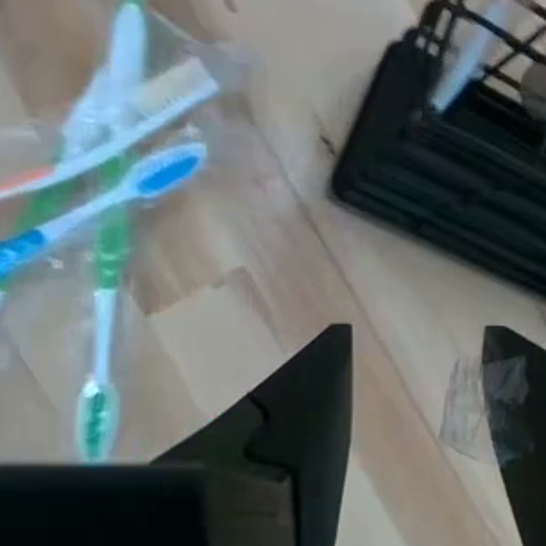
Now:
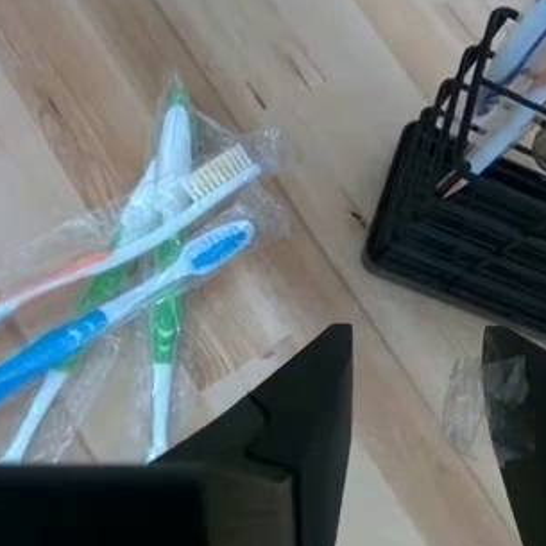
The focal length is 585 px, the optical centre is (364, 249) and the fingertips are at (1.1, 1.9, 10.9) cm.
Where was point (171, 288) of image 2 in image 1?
[118, 210]
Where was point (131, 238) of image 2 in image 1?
[75, 153]
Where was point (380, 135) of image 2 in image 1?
[360, 52]
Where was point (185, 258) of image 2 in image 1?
[133, 180]
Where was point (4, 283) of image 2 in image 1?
out of view
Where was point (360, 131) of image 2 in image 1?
[339, 47]
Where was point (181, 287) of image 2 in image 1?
[129, 210]
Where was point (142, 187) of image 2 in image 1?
[88, 96]
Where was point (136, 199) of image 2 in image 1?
[81, 110]
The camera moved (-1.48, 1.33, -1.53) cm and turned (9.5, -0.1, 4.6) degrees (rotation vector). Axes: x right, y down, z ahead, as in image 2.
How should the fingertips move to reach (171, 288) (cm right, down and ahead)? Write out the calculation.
In image 1: (118, 210)
Lens distortion: small
With the camera's turn undone = (118, 210) rotated by (-9.5, 0.1, -4.6) degrees = (119, 327)
Disparity in x = 119 - 171 = -52 px
Pixels from centre = 119 - 364 = -245 px
Depth = (focal length · move right - pixels from centre · move ahead) / disparity = (585 · (-1.48) - (-245) · (-1.53)) / (-52) = (-865.8 - 374.85) / (-52) = -1240.65 / (-52) = 23.9 cm
Right of the camera = (x - centre x) · depth / focal length = (171 - 364) · 23.9 / 585 = -7.9 cm
Down from the camera = (y - centre y) · depth / focal length = (288 - 249) · 23.9 / 585 = 1.6 cm
Offset = (right, down, depth) - fingertips = (-7.9, 1.6, 23.9) - (1.1, 1.9, 10.9) = (-9.0, -0.3, 13.0) cm
Is that point where the fingertips would close? no
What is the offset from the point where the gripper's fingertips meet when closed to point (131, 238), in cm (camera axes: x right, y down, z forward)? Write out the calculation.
In image 1: (75, 153)
Lens distortion: small
With the camera's turn undone = (75, 153) rotated by (-9.5, 0.1, -4.6) degrees = (76, 274)
Disparity in x = 76 - 131 = -55 px
Pixels from centre = 76 - 364 = -288 px
Depth = (focal length · move right - pixels from centre · move ahead) / disparity = (585 · (-1.48) - (-288) · (-1.53)) / (-55) = (-865.8 - 440.64) / (-55) = -1306.44 / (-55) = 23.8 cm
Right of the camera = (x - centre x) · depth / focal length = (131 - 364) · 23.8 / 585 = -9.5 cm
Down from the camera = (y - centre y) · depth / focal length = (238 - 249) · 23.8 / 585 = -0.4 cm
Offset = (right, down, depth) - fingertips = (-9.5, -0.4, 23.8) - (1.1, 1.9, 10.9) = (-10.6, -2.3, 12.9) cm
Is that point where the fingertips would close? no
